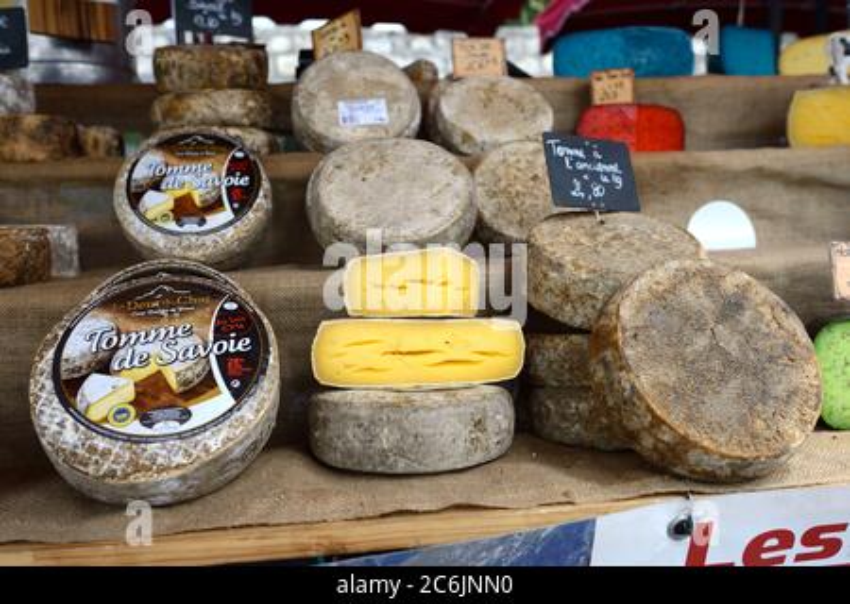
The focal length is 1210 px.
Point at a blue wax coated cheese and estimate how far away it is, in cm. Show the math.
Pixel: (626, 51)
Edges: (554, 53), (692, 50)
Size in pixels = √((692 − 554)² + (53 − 50)²) = 138 px
Actual size ≈ 19.8 cm
Depth = focal length × actual size ÷ size in pixels = 1210 × 19.8 ÷ 138 = 173.6 cm
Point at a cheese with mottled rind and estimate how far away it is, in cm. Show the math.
Pixel: (705, 372)
Edges: (609, 301), (801, 444)
Size in pixels = √((801 − 609)² + (444 − 301)²) = 239 px
Actual size ≈ 19.4 cm
Depth = focal length × actual size ÷ size in pixels = 1210 × 19.4 ÷ 239 = 98.2 cm
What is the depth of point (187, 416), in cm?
93.8
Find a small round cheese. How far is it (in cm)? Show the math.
Pixel: (146, 406)
Edges: (46, 452), (271, 327)
Size in pixels = √((271 − 46)² + (452 − 327)²) = 257 px
Actual size ≈ 20.2 cm
Depth = focal length × actual size ÷ size in pixels = 1210 × 20.2 ÷ 257 = 95.1 cm
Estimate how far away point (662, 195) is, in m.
1.330
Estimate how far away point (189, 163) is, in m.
1.178
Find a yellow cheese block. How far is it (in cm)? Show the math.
Pixel: (416, 352)
Edges: (312, 355), (524, 350)
Size in pixels = √((524 − 312)² + (355 − 350)²) = 212 px
Actual size ≈ 17.6 cm
Depth = focal length × actual size ÷ size in pixels = 1210 × 17.6 ÷ 212 = 100.5 cm
